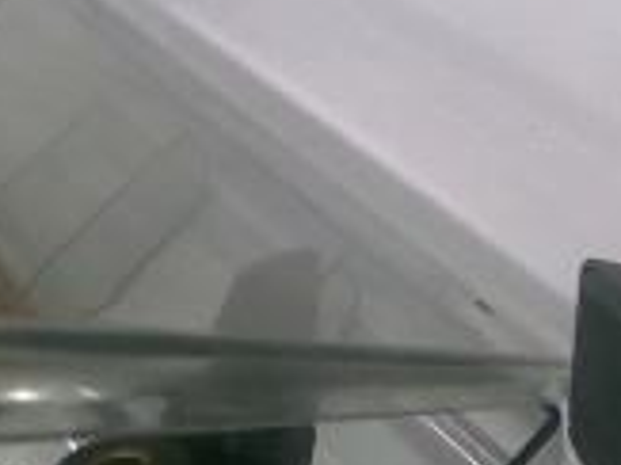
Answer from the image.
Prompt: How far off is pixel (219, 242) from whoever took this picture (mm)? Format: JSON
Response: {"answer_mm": 221}

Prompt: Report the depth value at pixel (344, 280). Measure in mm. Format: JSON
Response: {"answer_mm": 205}

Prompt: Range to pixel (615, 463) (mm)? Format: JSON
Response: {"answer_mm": 88}

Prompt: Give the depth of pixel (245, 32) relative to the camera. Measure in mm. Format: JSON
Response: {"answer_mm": 257}

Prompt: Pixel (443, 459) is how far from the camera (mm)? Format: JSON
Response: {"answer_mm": 177}

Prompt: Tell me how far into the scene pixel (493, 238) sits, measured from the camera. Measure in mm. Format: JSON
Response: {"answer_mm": 199}

